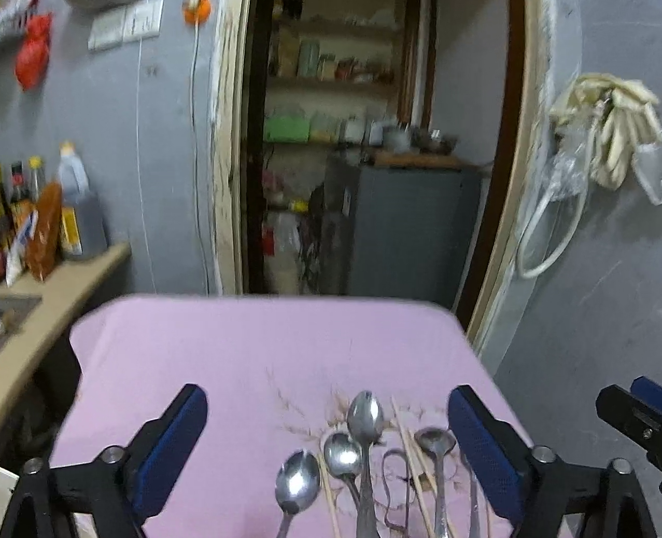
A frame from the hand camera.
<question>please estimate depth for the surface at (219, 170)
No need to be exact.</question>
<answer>60 cm.</answer>
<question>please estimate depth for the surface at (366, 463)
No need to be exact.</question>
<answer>25 cm.</answer>
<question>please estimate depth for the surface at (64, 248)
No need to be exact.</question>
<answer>50 cm.</answer>
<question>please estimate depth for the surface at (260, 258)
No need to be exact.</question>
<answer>157 cm.</answer>
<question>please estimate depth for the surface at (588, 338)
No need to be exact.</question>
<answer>57 cm.</answer>
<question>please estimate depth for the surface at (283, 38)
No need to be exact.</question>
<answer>148 cm.</answer>
